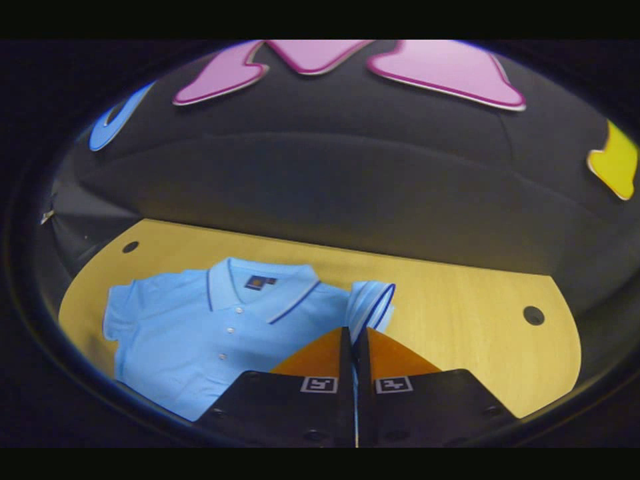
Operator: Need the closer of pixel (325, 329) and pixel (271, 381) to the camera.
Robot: That's pixel (271, 381).
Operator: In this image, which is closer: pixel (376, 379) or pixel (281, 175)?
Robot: Pixel (376, 379) is closest.
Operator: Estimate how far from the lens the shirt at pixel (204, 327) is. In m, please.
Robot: It's 0.226 m away.
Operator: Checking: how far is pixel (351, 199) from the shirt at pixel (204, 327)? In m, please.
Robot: It's about 0.293 m.
